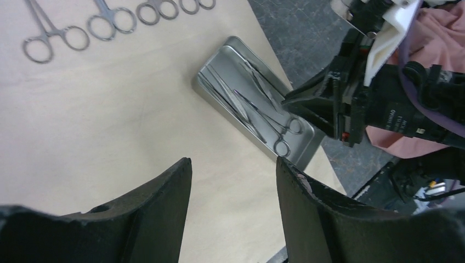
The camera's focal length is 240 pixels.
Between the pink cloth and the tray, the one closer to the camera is the tray.
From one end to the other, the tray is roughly 8.0 inches.
